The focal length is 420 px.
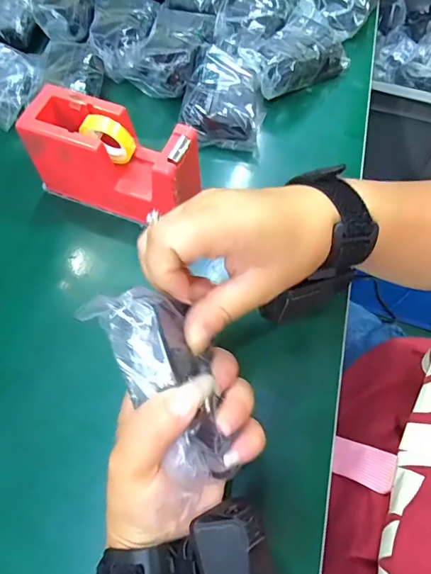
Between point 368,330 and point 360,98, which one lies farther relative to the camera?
point 368,330

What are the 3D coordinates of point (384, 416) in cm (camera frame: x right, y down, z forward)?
(14.7, 11.2, 36.5)

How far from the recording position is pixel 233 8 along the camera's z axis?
1.421 ft

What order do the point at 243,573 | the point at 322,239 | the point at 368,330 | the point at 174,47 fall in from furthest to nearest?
the point at 368,330 → the point at 174,47 → the point at 322,239 → the point at 243,573

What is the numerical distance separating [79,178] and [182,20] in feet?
0.721

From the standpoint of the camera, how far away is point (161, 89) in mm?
412

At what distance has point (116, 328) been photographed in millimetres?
194

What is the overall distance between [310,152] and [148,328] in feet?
0.912

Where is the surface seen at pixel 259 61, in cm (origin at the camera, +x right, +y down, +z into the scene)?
(4.2, -21.6, 40.2)

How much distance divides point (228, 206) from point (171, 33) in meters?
0.304

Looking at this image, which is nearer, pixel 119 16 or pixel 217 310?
pixel 217 310

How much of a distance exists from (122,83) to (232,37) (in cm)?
12.1

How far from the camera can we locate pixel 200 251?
19.3 cm

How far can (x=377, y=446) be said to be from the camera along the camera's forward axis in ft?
1.126

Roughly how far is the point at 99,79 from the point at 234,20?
152 millimetres

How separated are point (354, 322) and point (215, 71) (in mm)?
313

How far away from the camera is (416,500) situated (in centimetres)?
21.0

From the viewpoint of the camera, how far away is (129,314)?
191 mm

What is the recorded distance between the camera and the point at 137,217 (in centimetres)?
35.4

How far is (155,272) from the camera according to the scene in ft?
0.636

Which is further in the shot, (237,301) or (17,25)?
(17,25)

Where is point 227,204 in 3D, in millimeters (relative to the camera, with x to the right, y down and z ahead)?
(6, -40, 201)

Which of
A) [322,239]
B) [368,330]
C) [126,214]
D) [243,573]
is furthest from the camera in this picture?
[368,330]
